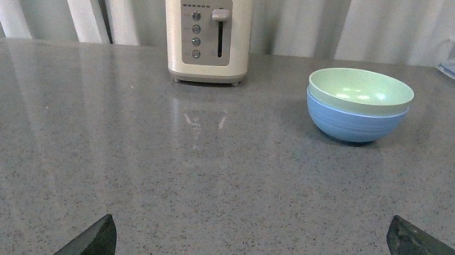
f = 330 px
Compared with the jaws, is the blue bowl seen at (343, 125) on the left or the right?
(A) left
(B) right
B
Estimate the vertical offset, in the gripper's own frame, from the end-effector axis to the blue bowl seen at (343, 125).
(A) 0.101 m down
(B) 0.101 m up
A
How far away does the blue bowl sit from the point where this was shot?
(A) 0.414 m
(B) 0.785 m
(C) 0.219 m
A
